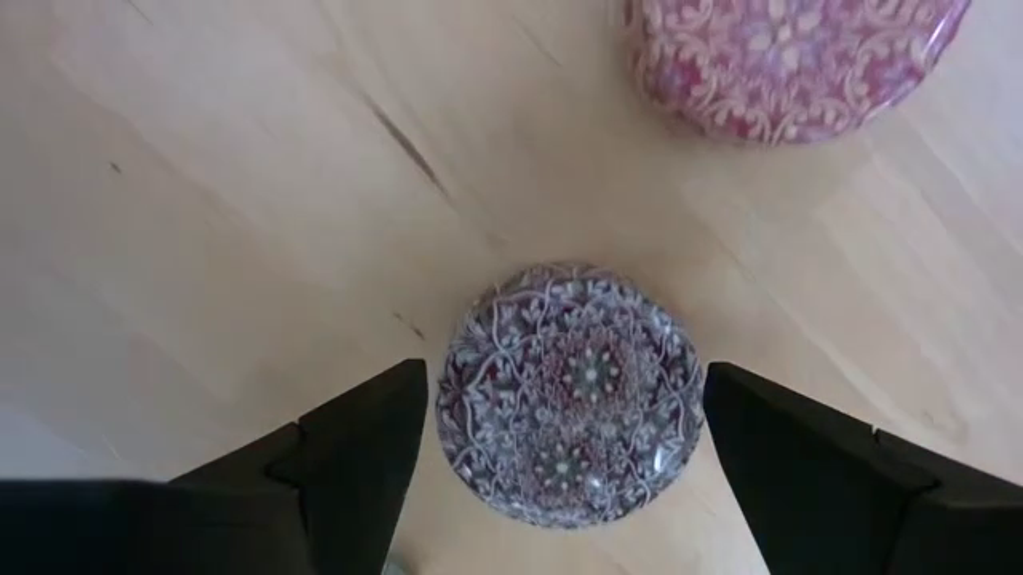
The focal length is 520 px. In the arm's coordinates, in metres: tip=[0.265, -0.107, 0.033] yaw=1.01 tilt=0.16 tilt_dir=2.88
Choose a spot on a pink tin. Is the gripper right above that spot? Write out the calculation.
Pink tin: at (790, 64)
Spot straight below the gripper: (562, 369)
Gap right in the image ≈ 0.044 m
Gap up in the image ≈ 0.065 m
Image right, in the arm's axes = (cos(yaw), sin(yaw)) = (cos(1.01), sin(1.01)) = (0.532, 0.847)
Image up, in the arm's axes = (-sin(yaw), cos(yaw)) = (-0.847, 0.532)
Move = gap right · image right + gap up · image up = 0.044 · (0.532, 0.847) + 0.065 · (-0.847, 0.532) = (-0.032, 0.072) m
Goal = tip + move = (0.265, -0.107) + (-0.032, 0.072) = (0.233, -0.035) m
Distance to move = √((-0.032)² + 0.072²) = 0.079 m
Lined up (within 0.02 m)? 0.079 ≥ 0.02, so no
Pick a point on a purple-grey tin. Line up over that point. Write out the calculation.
Purple-grey tin: at (573, 392)
Spot straight below the gripper: (562, 369)
Gap right in the image ≈ 0.002 m
Gap up in the image ≈ -0.006 m
Image right, in the arm's axes = (cos(yaw), sin(yaw)) = (cos(1.01), sin(1.01)) = (0.532, 0.847)
Image up, in the arm's axes = (-sin(yaw), cos(yaw)) = (-0.847, 0.532)
Move = gap right · image right + gap up · image up = 0.002 · (0.532, 0.847) + (-0.006) · (-0.847, 0.532) = (0.006, -0.001) m
Goal = tip + move = (0.265, -0.107) + (0.006, -0.001) = (0.271, -0.108) m
Distance to move = √(0.006² + (-0.001)²) = 0.006 m
Lined up already (within 0.02 m)? 0.006 < 0.02, so yes
